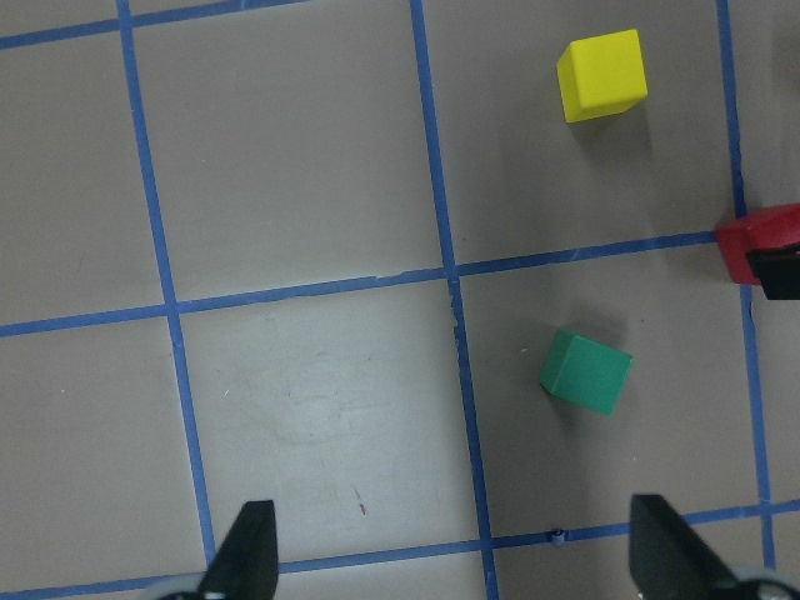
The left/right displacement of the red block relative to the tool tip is 25.6 cm right.
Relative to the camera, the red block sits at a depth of 42.7 cm.
